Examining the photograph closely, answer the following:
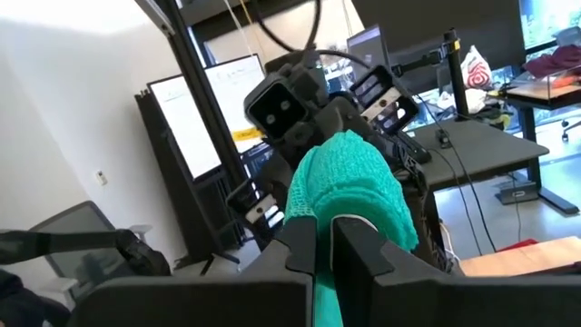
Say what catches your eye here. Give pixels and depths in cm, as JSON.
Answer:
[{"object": "bandage", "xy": [349, 182], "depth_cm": 9.1}]

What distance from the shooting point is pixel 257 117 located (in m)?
0.244

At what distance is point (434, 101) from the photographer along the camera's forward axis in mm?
2831

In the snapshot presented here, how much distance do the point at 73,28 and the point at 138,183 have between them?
55.79 inches

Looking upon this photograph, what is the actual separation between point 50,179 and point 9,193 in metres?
0.385

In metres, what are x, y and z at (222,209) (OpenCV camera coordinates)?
(-0.690, 0.428, 2.764)

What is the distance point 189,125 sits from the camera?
2526mm

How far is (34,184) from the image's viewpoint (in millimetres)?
2231

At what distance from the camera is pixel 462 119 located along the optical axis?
1.345m

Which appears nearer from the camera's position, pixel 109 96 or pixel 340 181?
pixel 340 181

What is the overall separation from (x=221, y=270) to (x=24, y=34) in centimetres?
236.5

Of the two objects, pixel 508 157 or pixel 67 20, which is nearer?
pixel 508 157

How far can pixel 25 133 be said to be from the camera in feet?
6.971

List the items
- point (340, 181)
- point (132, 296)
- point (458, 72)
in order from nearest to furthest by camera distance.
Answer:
1. point (132, 296)
2. point (340, 181)
3. point (458, 72)

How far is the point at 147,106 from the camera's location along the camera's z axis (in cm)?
274.0

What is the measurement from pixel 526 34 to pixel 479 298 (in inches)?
144.80

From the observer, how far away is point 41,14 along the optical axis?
7.477 ft

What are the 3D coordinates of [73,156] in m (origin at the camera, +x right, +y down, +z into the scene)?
(-1.710, -0.056, 2.232)
